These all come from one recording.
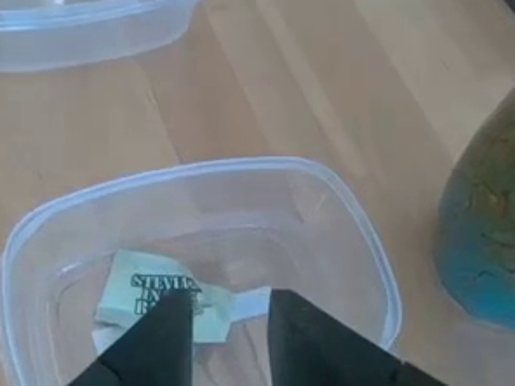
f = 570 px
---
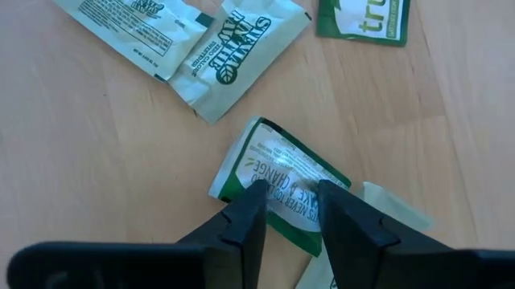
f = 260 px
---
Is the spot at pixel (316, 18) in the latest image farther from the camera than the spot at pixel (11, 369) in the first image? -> No
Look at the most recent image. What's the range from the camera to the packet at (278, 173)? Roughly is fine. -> 11cm
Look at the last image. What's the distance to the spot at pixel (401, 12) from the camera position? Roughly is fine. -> 11cm
